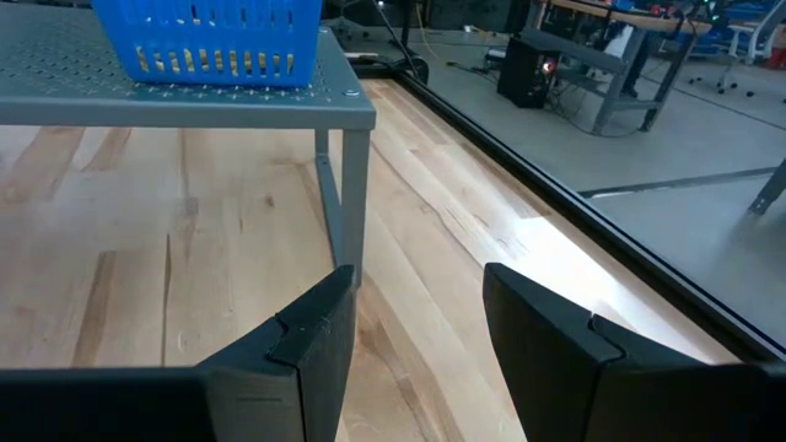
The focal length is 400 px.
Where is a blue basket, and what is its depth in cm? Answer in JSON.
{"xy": [214, 42], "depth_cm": 19.8}
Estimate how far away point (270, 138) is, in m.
0.481
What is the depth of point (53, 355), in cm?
21.9
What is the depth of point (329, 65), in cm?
26.8
